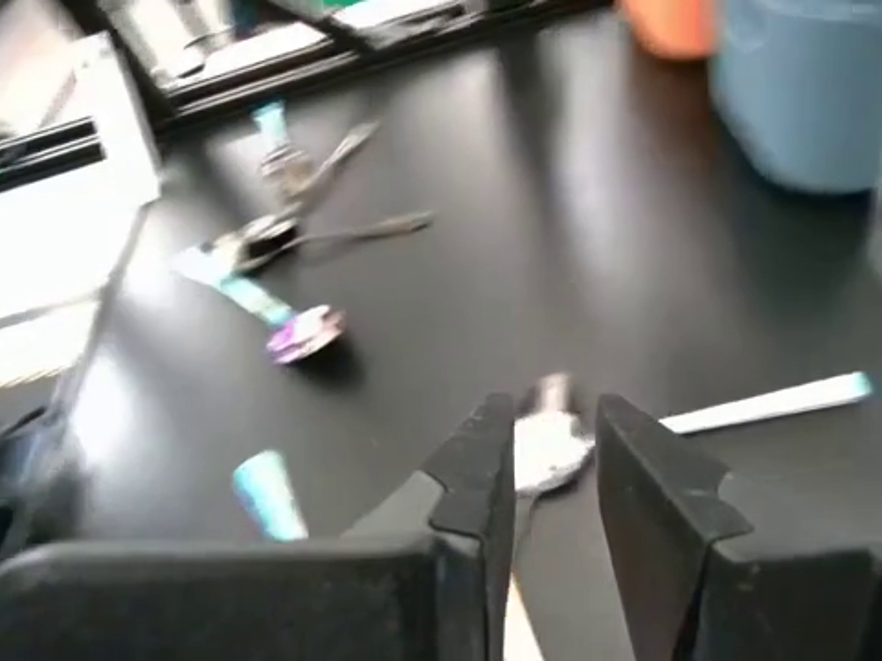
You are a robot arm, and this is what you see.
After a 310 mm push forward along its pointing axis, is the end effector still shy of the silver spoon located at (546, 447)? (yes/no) No.
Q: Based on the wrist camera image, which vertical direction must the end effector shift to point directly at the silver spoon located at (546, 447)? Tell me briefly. Down, in the camera frame.
